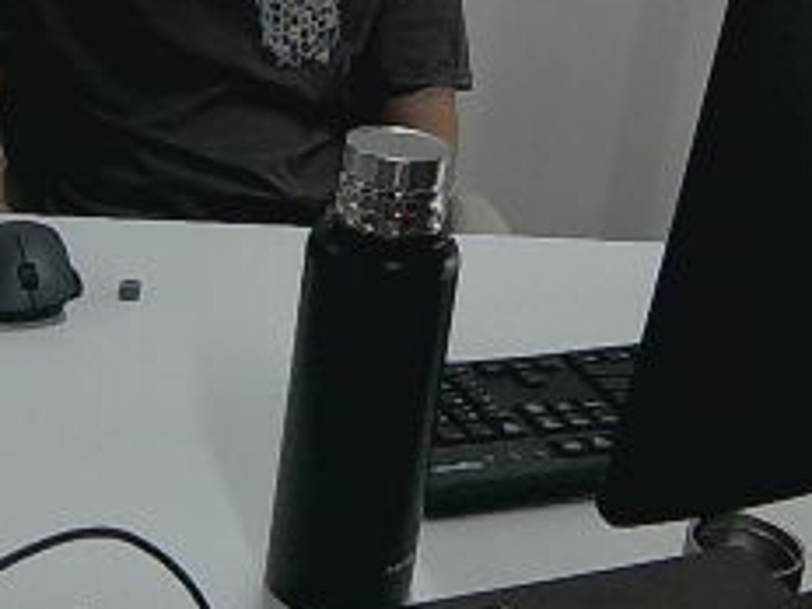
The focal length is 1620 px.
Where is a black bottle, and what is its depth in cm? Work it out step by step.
Position in the image: (383, 253)
Edges: (291, 362), (436, 382)
Size in pixels = √((436 − 291)² + (382 − 362)²) = 146 px
Real size ≈ 6.6 cm
Depth = focal length × real size ÷ size in pixels = 1620 × 6.6 ÷ 146 = 73.2 cm
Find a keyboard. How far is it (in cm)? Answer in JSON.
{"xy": [523, 421], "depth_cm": 92.7}
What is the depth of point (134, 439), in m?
0.886
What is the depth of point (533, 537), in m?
0.841
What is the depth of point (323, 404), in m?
0.727
